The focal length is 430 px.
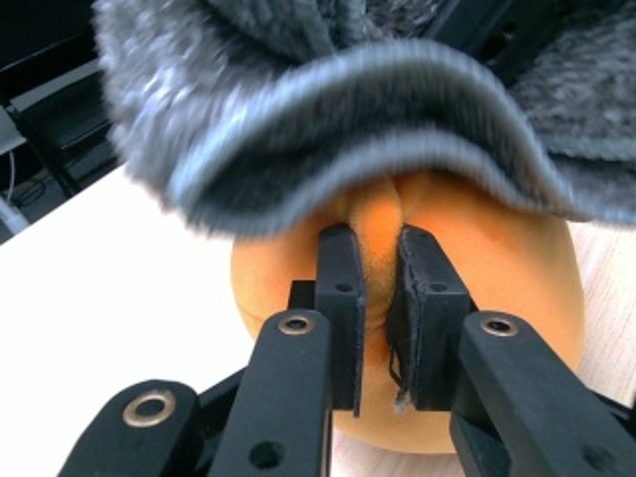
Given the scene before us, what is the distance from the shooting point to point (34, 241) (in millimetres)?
376

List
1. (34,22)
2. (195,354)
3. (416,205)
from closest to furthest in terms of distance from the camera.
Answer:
1. (416,205)
2. (195,354)
3. (34,22)

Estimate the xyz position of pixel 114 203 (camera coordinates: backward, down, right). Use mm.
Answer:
(-390, -31, -180)

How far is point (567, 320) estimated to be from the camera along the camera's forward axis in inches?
4.32

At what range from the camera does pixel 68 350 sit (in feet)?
0.877

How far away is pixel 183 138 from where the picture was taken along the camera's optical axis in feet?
0.283

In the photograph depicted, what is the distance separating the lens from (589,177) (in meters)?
0.113

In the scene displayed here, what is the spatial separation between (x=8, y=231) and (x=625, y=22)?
227.8 cm

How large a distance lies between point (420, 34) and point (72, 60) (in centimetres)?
154.2

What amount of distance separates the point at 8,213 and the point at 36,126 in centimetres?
84.9

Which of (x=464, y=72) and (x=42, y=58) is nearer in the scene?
(x=464, y=72)

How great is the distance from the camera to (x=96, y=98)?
1.344m

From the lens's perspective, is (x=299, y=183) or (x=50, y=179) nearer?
(x=299, y=183)

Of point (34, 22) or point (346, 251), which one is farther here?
point (34, 22)

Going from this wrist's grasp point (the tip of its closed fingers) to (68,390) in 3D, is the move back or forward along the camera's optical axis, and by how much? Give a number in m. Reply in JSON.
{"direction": "forward", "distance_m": 0.131}

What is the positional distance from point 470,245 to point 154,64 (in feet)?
0.267

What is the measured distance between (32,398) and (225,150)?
240 mm

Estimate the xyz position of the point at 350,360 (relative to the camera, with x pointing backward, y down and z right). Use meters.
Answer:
(-0.080, 0.023, 0.006)

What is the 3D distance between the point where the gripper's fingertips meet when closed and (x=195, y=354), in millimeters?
161

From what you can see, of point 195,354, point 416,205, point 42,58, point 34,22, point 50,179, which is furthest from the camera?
point 50,179

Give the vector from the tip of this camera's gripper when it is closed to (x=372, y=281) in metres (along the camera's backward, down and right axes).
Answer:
(0.014, 0.002, -0.002)

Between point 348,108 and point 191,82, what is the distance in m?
0.032

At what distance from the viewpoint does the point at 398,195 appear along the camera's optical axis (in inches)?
4.15

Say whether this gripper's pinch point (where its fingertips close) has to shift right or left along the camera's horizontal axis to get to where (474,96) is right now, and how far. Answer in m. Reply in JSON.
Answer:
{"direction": "right", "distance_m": 0.019}

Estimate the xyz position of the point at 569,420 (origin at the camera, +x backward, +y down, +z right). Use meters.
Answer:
(-0.051, 0.022, 0.030)

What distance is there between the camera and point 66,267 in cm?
33.5

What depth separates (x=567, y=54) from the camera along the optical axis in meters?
0.100
